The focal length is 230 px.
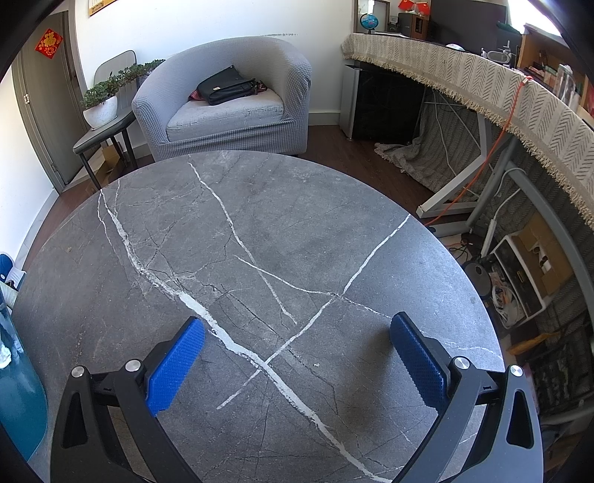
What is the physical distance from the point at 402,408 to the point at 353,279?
0.259 ft

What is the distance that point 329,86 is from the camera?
1188 millimetres

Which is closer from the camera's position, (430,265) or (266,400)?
(266,400)

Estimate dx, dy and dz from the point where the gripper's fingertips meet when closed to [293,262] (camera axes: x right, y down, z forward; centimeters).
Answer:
(-0.3, -3.0, 0.9)

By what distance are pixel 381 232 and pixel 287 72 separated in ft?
2.65

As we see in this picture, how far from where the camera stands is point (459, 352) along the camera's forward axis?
98 mm

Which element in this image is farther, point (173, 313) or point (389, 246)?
point (389, 246)

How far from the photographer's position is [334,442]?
0.08m

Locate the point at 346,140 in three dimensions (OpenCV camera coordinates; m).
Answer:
(0.310, -0.685, 1.277)

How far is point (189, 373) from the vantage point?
9.7 centimetres

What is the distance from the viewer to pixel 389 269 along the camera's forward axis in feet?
0.44

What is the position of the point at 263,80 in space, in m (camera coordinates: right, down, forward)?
(-0.161, -0.819, 0.863)

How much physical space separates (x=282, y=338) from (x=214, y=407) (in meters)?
0.05

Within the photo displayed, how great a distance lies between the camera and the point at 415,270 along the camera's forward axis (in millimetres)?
133

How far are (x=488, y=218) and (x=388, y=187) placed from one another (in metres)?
0.53

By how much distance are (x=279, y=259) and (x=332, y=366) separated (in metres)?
0.07

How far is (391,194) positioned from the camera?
97.3 centimetres

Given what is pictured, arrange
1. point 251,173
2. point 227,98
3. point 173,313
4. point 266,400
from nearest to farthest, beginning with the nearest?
point 266,400 < point 173,313 < point 251,173 < point 227,98

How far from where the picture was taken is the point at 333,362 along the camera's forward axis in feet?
0.34

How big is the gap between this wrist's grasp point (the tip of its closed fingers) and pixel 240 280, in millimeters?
39

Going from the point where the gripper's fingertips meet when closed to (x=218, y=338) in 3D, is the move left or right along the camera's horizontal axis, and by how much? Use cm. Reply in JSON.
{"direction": "left", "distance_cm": 4.2}

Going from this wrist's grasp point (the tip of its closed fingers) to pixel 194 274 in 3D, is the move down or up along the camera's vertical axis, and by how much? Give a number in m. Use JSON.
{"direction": "up", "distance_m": 0.021}

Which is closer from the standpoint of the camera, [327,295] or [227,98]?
[327,295]

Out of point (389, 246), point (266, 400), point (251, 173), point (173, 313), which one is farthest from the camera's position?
point (251, 173)

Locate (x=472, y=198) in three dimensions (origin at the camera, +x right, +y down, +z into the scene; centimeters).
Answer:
(89.2, -26.3, 88.8)

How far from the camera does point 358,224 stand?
0.16m

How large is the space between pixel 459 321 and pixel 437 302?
0.02 meters
